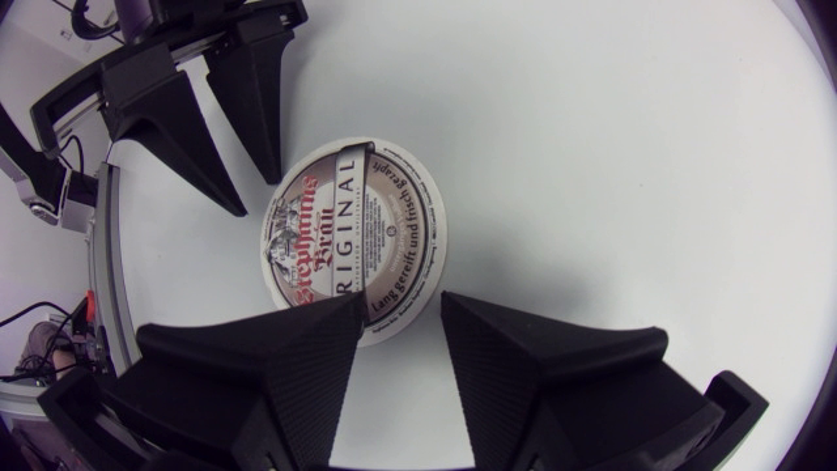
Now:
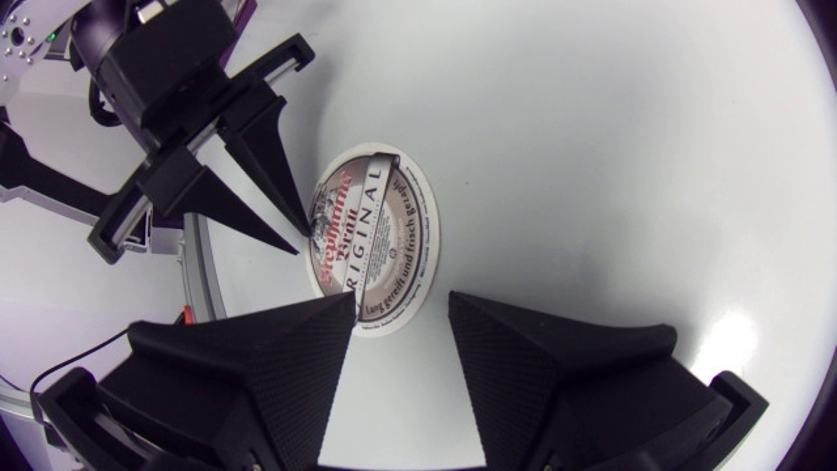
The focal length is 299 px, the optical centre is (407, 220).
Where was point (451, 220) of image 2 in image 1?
[371, 251]
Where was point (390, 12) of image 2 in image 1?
[350, 37]
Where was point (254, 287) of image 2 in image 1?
[161, 283]
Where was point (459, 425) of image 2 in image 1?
[367, 439]
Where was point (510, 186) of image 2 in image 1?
[430, 229]
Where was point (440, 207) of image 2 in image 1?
[361, 237]
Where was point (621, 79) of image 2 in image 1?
[549, 151]
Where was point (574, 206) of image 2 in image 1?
[486, 254]
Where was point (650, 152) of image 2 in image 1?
[561, 217]
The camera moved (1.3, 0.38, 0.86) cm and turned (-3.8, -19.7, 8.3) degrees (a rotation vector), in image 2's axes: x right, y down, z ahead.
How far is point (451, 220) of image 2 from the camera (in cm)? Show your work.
Match in image 1: (371, 251)
Lens distortion: small
Corrected for the turn = (371, 251) rotated by (3.8, 19.7, -8.3) degrees = (478, 229)
Parallax in x = 478 - 451 = 27 px
Pixels from centre = 478 - 407 = 71 px
Depth = (focal length * move right - pixels from centre * move ahead) / parallax = (299 * 1.3 - 71 * 0.86) / 27 = (388.7 - 61.06) / 27 = 327.64 / 27 = 12.1 cm
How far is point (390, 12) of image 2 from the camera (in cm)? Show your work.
Match in image 1: (350, 37)
Lens distortion: too large to triangulate
Estimated depth ~ 16.2 cm
